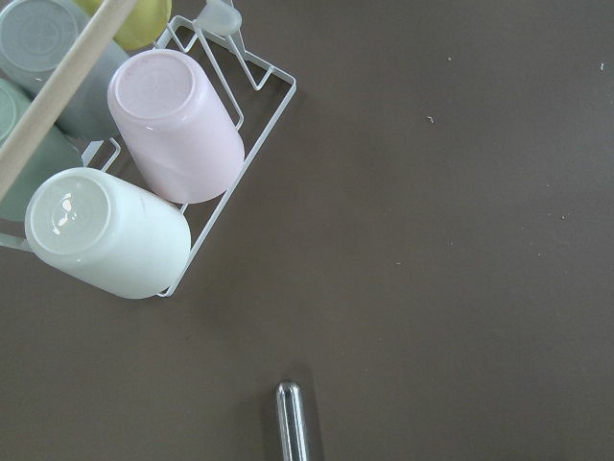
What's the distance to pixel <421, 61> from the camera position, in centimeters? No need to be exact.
42 cm from the camera.
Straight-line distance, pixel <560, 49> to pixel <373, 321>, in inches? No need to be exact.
It comes to 12 in.
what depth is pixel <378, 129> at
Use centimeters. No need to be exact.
41 cm or so.
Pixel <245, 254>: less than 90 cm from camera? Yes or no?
yes
